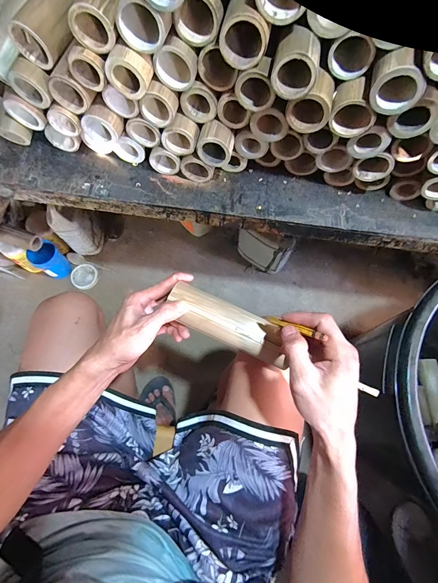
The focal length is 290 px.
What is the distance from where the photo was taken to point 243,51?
0.361 m

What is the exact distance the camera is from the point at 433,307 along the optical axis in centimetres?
44.9

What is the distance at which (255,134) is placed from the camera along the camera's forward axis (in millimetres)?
437

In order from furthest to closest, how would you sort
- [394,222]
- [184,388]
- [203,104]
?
[184,388]
[394,222]
[203,104]

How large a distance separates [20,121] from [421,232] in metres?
0.700

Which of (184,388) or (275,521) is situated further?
(184,388)

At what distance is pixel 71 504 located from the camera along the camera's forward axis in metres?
0.390

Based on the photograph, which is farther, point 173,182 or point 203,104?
point 173,182

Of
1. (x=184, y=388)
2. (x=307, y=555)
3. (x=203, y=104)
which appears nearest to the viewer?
(x=307, y=555)

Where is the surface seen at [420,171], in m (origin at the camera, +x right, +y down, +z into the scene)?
(0.325, -0.194, 0.471)

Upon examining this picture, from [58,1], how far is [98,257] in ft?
2.526

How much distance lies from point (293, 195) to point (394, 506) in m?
0.901

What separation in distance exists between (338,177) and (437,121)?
0.552 feet

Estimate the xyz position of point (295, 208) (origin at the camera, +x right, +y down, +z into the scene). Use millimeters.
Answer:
(136, -147, 516)

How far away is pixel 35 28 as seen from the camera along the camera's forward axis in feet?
1.220

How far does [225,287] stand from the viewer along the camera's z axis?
1024mm

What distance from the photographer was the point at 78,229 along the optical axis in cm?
88.4

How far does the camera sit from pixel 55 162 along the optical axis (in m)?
0.529

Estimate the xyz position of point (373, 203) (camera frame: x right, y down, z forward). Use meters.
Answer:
(0.277, -0.158, 0.525)

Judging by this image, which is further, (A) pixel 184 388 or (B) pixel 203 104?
(A) pixel 184 388

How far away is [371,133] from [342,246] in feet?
2.185

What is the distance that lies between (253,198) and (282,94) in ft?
0.600

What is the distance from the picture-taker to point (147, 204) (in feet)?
1.686
